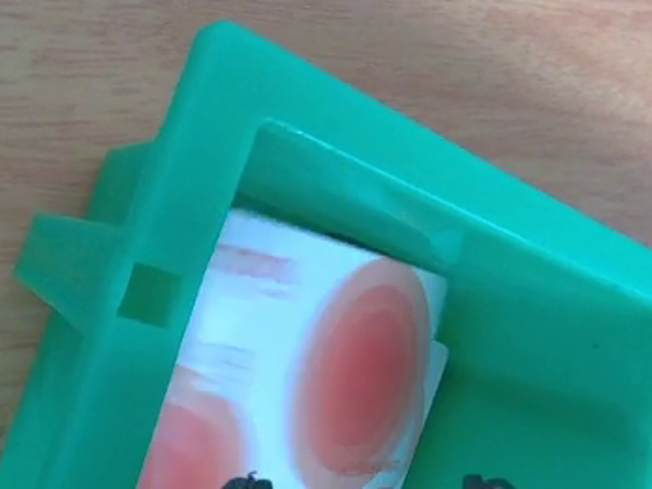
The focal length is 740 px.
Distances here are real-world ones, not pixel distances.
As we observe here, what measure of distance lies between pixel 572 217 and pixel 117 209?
82 millimetres

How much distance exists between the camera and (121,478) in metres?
0.089

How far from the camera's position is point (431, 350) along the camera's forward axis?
7.40 inches

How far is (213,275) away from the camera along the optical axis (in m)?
0.156

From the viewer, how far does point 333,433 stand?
0.174 metres

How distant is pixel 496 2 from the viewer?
8.46 inches

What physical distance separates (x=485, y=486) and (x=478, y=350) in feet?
0.332

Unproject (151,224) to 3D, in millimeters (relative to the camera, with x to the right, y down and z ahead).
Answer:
(-21, -2, 89)

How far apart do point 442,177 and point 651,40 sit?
7.14 inches

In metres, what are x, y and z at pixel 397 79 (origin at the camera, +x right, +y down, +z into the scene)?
(0.019, -0.044, 0.199)

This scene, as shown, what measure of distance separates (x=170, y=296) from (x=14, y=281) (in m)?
0.079

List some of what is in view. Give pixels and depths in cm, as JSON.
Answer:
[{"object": "red-patched card", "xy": [314, 384], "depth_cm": 17.0}]

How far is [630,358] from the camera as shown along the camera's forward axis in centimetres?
15.1

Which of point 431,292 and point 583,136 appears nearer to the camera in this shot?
point 431,292

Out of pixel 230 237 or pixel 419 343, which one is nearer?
pixel 230 237

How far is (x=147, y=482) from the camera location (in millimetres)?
151

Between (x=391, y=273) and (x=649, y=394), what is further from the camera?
(x=391, y=273)

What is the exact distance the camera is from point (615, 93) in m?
0.243
